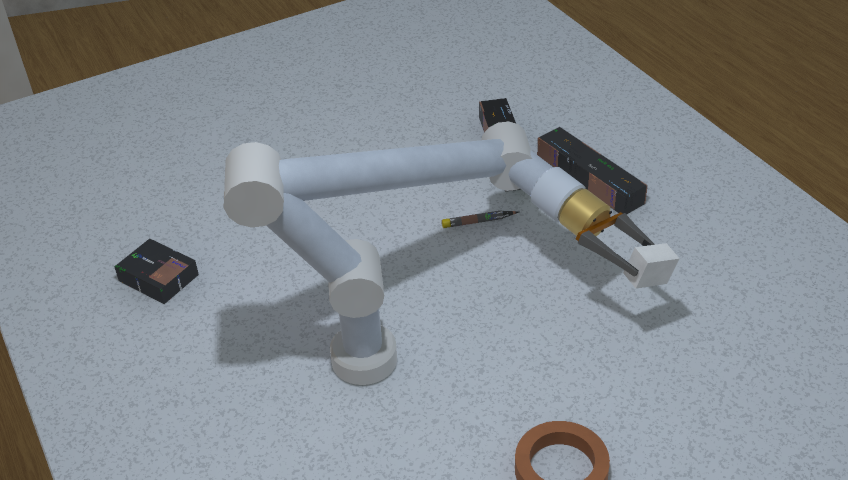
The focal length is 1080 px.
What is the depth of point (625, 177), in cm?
162.1
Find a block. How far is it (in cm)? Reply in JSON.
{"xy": [652, 265], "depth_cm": 133.1}
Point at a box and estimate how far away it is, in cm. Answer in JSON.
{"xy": [592, 170], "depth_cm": 163.7}
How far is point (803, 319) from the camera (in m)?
1.439
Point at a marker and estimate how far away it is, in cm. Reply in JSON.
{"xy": [476, 218], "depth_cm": 160.5}
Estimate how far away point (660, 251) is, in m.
1.349
